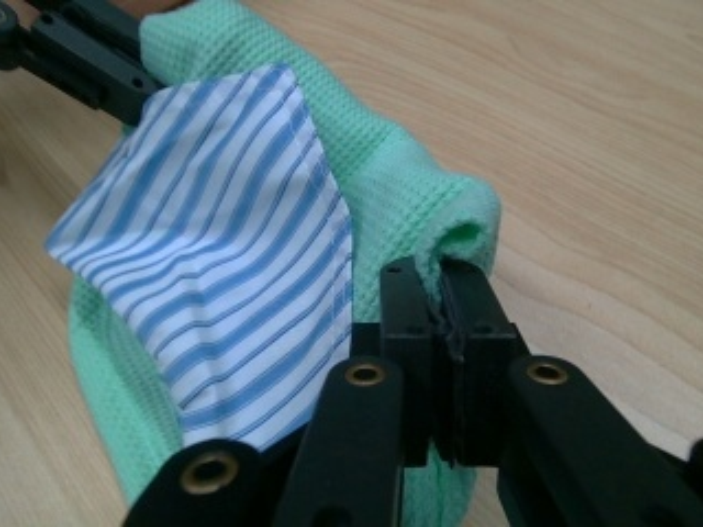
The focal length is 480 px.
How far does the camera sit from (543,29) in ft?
0.827

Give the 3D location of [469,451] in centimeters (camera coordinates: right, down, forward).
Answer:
(1.9, 3.0, 7.4)

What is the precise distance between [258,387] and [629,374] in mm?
116

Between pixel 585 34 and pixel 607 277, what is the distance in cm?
15.5

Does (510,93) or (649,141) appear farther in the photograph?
(510,93)

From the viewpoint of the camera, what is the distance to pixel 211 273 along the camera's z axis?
0.464 feet

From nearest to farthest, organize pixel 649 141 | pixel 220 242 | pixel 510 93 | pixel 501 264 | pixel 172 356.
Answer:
pixel 172 356 → pixel 220 242 → pixel 501 264 → pixel 649 141 → pixel 510 93

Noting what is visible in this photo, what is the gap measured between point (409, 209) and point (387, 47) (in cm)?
18.4

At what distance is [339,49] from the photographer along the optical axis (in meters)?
0.258

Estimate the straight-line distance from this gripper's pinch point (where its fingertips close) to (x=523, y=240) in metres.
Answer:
0.085

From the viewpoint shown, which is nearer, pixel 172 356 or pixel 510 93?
pixel 172 356

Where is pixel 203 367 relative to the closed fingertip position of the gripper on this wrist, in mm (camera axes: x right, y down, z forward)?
(-53, 19, 6)

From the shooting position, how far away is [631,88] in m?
0.219

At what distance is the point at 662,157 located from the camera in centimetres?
19.4

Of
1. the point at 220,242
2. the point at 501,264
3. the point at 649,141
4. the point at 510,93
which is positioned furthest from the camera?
the point at 510,93

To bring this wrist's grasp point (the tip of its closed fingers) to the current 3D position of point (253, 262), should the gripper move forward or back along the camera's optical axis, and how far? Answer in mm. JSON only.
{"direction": "forward", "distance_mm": 30}

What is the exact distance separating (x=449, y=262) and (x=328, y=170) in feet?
0.144

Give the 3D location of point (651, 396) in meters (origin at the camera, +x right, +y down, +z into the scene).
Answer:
(0.094, 0.042, 0.143)

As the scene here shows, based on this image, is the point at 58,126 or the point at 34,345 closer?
the point at 34,345

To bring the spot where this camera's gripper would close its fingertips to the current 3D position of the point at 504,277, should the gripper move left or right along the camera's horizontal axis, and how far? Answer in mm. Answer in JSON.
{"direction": "right", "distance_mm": 39}

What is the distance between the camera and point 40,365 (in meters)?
0.172

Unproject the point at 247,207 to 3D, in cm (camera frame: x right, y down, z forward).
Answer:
(-3.0, -1.6, 14.0)

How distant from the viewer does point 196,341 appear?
4.80 inches

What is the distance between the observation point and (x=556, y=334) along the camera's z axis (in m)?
0.157

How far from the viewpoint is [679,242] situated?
171 millimetres

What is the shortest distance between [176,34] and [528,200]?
13.8 centimetres

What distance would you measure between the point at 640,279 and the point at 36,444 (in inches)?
8.25
